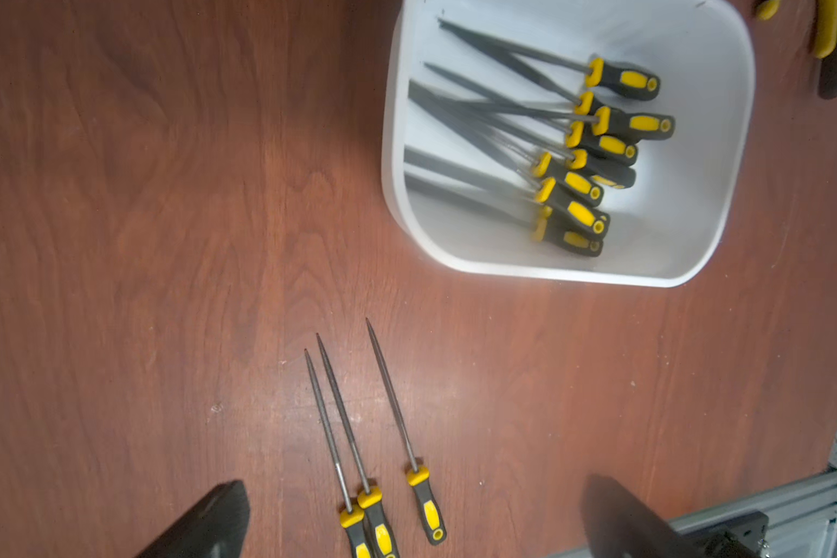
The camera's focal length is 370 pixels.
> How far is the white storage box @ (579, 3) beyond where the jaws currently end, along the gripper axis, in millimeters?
Looks like 214 mm.
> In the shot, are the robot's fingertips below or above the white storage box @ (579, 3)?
In the shot, the robot's fingertips are below the white storage box @ (579, 3).
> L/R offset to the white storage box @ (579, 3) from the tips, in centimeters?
Should be 10.0 cm to the right.
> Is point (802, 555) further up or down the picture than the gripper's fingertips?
In the picture, point (802, 555) appears further down.
